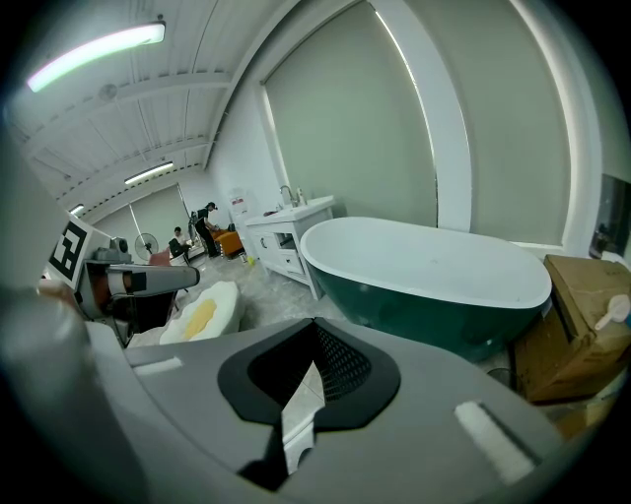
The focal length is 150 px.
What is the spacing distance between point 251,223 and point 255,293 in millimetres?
793

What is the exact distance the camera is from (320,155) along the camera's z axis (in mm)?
1306

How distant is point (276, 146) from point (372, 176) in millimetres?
1227

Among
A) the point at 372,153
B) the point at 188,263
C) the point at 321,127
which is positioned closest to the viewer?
the point at 372,153

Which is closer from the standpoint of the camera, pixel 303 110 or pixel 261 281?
pixel 303 110

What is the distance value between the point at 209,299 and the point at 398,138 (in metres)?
2.155

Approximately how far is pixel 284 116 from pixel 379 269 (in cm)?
182.6

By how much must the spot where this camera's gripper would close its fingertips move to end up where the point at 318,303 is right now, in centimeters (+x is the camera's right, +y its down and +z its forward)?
(4.1, 43.7, 112.7)

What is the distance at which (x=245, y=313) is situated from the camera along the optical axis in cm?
132.2

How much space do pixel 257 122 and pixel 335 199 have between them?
4.559 ft

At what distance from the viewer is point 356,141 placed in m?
1.038

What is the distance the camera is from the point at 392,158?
0.930 metres

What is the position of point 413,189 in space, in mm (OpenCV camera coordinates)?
(714, -415, 929)

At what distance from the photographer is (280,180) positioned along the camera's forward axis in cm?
170.1

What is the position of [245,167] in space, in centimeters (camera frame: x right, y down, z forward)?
(-110.6, -125.1, 207.9)

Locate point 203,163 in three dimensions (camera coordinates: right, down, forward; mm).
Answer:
(-3465, -2585, 3658)

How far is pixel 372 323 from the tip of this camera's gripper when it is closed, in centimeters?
64.8

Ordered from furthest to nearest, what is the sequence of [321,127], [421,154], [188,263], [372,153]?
1. [188,263]
2. [321,127]
3. [372,153]
4. [421,154]

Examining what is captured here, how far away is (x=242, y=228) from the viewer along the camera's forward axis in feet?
8.022

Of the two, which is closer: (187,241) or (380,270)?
(380,270)

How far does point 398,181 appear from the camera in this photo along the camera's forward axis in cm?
97.8

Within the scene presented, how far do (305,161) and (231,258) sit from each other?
2.696 meters

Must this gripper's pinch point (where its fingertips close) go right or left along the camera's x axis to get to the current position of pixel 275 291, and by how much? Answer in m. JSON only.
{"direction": "left", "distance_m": 0.420}

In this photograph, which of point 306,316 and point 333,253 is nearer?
point 333,253

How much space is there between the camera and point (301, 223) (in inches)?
42.34

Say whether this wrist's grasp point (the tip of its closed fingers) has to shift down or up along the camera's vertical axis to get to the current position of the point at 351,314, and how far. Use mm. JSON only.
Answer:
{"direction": "down", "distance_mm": 280}

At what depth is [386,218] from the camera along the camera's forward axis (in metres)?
1.166
